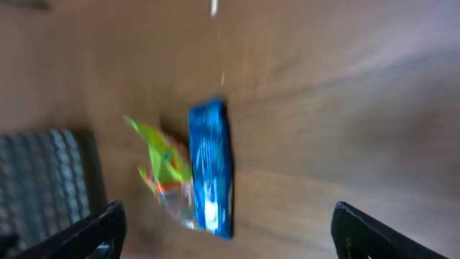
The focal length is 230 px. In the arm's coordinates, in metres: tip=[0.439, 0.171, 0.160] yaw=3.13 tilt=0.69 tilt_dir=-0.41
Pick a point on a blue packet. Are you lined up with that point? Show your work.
Blue packet: pixel (208, 125)
Going straight down, the gripper lands at: (332, 141)
Gap right in the picture ~ -0.139 m
Gap up in the picture ~ 0.004 m
Picture right, in the arm's axes = (cos(yaw), sin(yaw)) = (cos(3.13), sin(3.13)) = (-1.000, 0.012)
Picture up, in the arm's axes = (-sin(yaw), cos(yaw)) = (-0.012, -1.000)
Move = gap right * picture right + gap up * picture up = -0.139 * (-1.000, 0.012) + 0.004 * (-0.012, -1.000) = (0.139, -0.006) m
Target = tip + move = (0.439, 0.171) + (0.139, -0.006) = (0.578, 0.165) m
Length of the move = sqrt(0.139**2 + (-0.006)**2) = 0.139 m
Lined up (within 0.02 m)? 0.139 >= 0.02, so no
